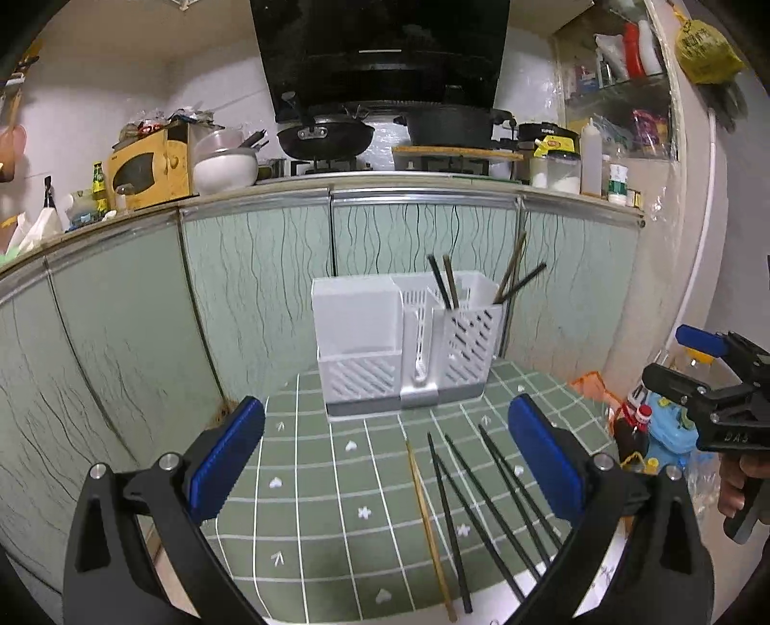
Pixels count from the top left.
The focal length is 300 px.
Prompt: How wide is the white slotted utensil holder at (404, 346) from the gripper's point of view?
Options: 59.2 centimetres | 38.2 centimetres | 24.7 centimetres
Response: 24.7 centimetres

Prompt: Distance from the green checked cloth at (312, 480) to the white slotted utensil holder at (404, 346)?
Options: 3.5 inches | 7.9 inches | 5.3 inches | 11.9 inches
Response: 7.9 inches

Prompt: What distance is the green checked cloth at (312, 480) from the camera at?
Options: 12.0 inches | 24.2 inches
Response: 12.0 inches

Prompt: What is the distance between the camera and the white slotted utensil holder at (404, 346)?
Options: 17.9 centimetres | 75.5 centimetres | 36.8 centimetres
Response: 36.8 centimetres

